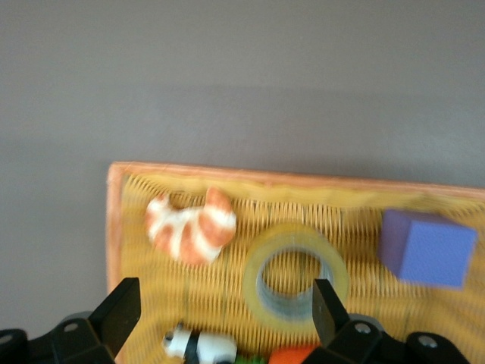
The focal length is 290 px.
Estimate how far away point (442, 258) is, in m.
0.28
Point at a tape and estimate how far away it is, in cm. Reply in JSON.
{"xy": [283, 312], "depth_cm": 32.9}
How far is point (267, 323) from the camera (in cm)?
32.9
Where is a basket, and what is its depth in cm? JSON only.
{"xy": [344, 208], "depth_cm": 33.9}
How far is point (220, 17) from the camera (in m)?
0.33
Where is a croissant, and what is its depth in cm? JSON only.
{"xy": [192, 234], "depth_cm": 31.0}
